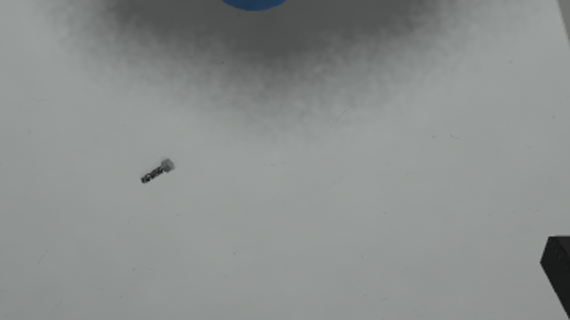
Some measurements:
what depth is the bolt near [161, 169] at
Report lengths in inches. 17.9
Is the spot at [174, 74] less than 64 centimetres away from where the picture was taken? Yes
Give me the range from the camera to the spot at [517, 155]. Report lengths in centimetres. 46.1
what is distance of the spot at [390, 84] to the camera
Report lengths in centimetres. 42.0
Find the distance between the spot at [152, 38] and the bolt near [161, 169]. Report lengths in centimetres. 10.9
